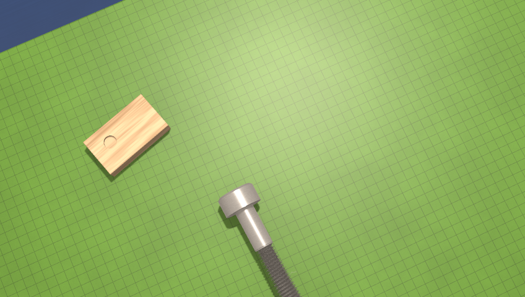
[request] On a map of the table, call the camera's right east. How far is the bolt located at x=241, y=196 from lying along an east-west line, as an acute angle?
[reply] 62 degrees
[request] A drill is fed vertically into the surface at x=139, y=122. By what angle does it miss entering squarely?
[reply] 0 degrees
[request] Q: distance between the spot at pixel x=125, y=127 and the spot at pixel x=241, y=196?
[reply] 5.5 inches
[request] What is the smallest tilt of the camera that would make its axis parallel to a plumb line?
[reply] 10 degrees
